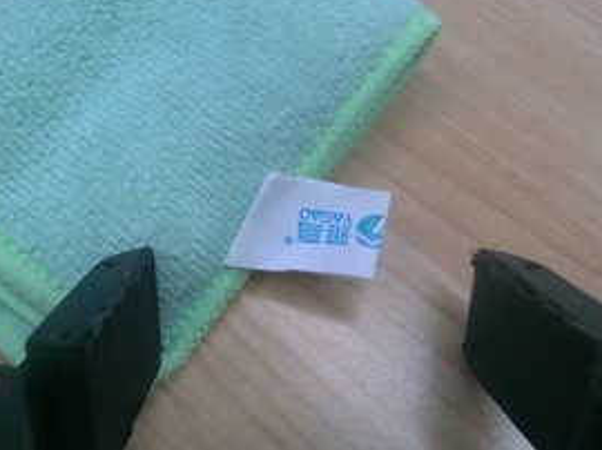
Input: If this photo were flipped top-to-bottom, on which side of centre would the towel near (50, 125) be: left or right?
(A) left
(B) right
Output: A
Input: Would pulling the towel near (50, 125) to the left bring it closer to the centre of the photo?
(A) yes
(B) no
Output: B
